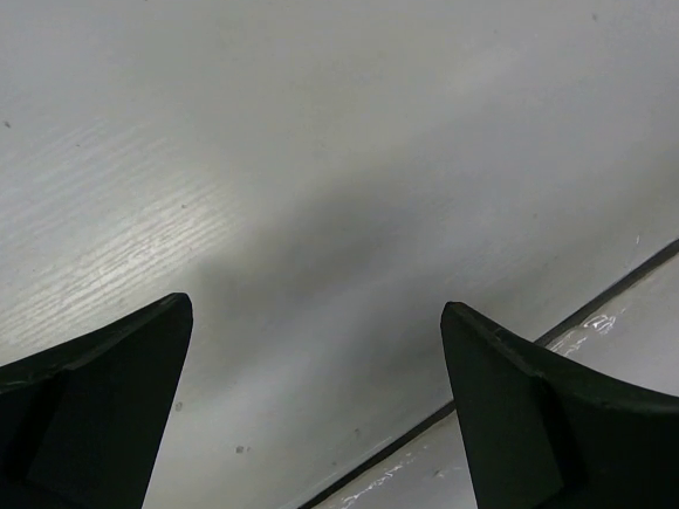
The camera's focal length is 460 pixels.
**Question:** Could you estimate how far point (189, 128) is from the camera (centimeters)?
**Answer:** about 22.3cm

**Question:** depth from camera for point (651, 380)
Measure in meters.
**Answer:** about 0.267m

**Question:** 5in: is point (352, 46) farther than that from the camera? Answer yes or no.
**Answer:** yes

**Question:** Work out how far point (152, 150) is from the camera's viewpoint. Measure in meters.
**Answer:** about 0.220m

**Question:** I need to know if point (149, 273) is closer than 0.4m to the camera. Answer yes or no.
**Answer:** yes

